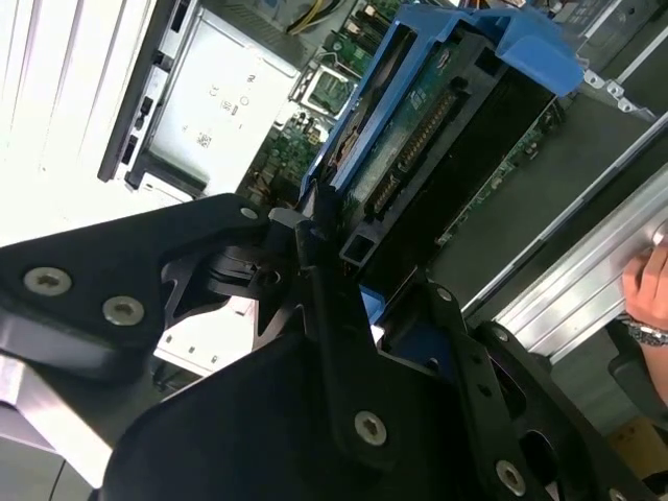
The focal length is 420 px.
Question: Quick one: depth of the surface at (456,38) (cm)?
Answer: Approx. 11.3cm.

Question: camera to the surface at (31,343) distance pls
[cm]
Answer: Approx. 6.1cm.

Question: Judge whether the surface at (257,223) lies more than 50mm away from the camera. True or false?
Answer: True.

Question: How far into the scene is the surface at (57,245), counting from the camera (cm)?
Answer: Approx. 7.2cm.

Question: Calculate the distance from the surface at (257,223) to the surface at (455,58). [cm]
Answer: Approx. 6.8cm.

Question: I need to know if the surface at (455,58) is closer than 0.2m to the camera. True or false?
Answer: True.

